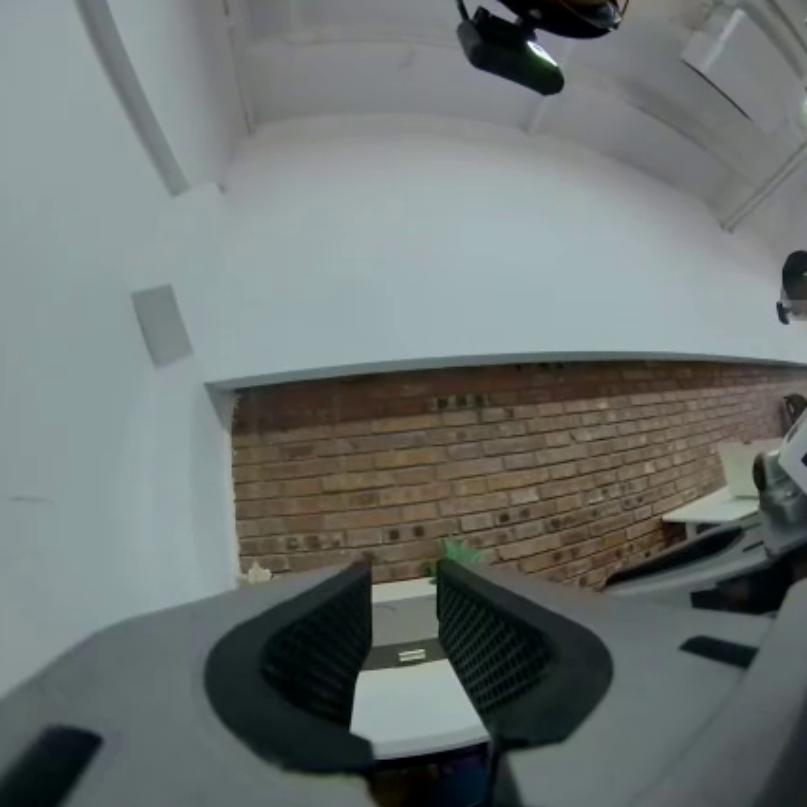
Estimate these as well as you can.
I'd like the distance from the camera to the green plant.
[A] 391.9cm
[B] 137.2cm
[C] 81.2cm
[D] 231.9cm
[C] 81.2cm
